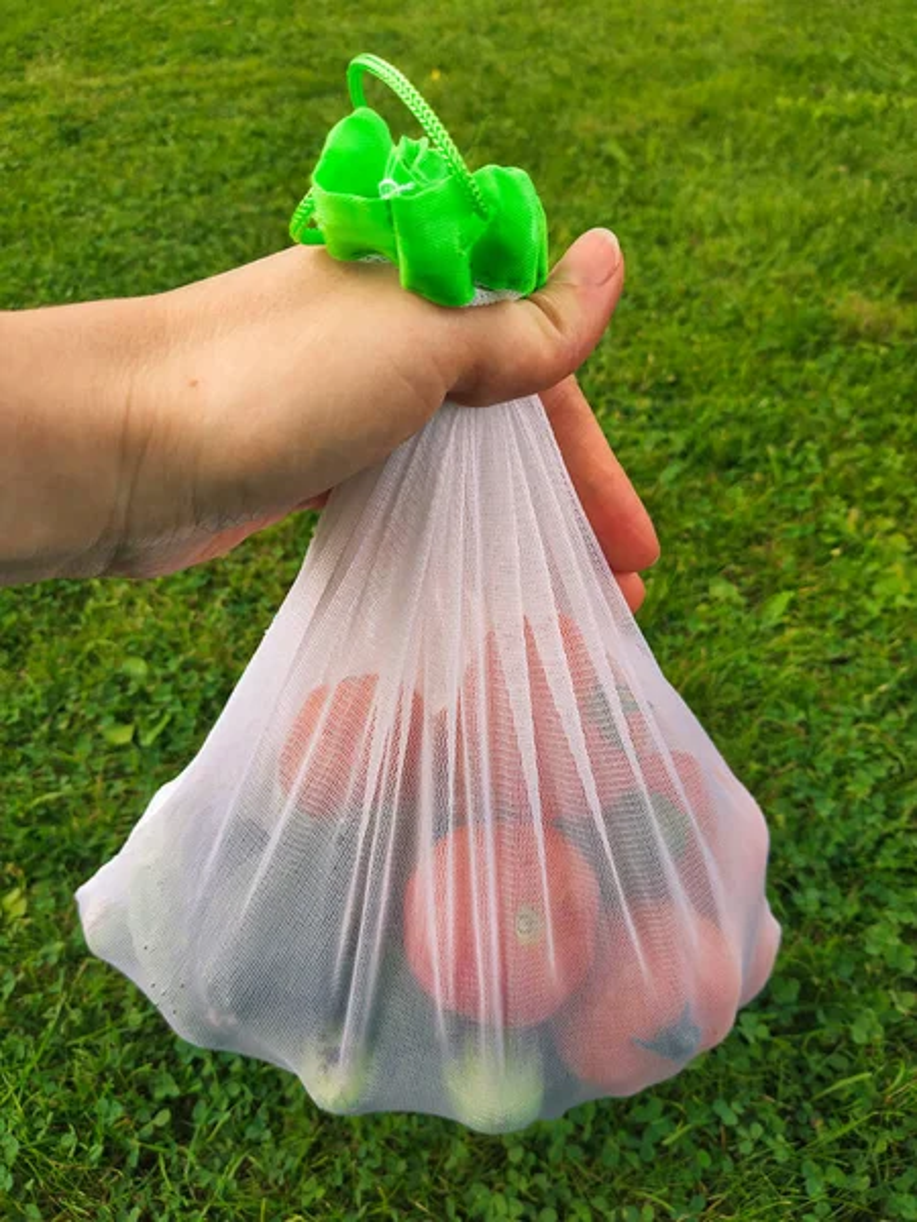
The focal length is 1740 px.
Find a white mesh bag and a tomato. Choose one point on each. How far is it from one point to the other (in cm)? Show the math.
White mesh bag: pixel (451, 815), depth ≈ 53.4 cm
Tomato: pixel (502, 921), depth ≈ 54.1 cm
Offset across the image ≈ 3.7 cm
Depth offset = 54.1 − 53.4 = 0.7 cm
Distance = √(offset across the image² + depth offset²) = √(3.7² + 0.7²) = 3.8 cm
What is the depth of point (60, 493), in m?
0.44
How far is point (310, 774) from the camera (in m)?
0.55
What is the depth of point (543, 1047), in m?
0.56
